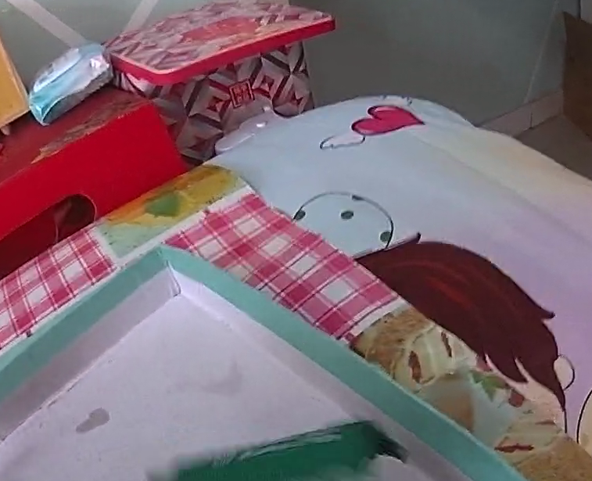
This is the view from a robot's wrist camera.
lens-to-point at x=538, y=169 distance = 284 mm
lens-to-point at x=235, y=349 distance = 206 mm
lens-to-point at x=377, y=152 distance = 314 mm
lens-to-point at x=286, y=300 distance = 224 mm
